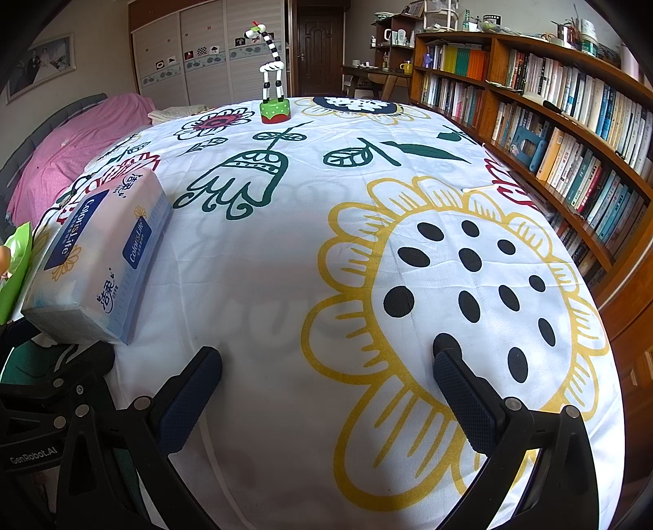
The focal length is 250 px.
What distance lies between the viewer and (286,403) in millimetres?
98

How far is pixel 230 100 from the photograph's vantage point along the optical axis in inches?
105.46

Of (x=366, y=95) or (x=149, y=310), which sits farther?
(x=366, y=95)

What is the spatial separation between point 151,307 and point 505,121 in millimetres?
1207

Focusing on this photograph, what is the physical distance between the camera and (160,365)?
0.10m

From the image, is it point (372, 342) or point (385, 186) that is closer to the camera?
point (372, 342)

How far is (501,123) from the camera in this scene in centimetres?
71.0

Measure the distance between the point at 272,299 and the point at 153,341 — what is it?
2.90 inches

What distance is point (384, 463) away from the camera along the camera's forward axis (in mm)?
81

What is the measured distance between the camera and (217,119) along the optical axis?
354 millimetres

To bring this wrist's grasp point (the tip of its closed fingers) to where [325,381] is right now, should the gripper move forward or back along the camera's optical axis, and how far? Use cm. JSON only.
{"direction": "back", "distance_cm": 2.4}

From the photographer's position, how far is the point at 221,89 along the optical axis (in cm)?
252.4

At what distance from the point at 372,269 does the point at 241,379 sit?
0.09 m

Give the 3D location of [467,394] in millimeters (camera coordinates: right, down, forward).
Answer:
(51, 42, 73)

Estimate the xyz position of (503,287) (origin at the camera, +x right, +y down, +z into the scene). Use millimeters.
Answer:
(116, 7, 136)

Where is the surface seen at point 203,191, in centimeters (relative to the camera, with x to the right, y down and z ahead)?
(-11.1, -7.7, 19.8)

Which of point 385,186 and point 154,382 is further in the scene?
point 385,186

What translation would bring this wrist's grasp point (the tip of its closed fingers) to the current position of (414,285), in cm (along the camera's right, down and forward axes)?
(4.9, -3.2, 0.8)

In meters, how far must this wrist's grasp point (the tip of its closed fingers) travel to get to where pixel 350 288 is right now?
0.03

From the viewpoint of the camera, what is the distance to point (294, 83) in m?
2.70

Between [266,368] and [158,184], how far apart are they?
0.16 metres

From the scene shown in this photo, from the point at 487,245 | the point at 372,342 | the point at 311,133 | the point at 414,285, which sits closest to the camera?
the point at 372,342

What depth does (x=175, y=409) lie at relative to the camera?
0.06 metres

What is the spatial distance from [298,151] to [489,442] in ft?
0.90

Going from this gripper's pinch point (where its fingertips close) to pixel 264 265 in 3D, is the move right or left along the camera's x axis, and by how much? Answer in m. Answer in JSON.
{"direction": "left", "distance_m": 0.038}

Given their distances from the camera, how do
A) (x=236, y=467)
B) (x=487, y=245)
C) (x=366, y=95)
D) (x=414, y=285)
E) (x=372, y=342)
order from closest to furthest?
(x=236, y=467)
(x=372, y=342)
(x=414, y=285)
(x=487, y=245)
(x=366, y=95)

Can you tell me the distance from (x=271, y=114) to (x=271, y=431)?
373 mm
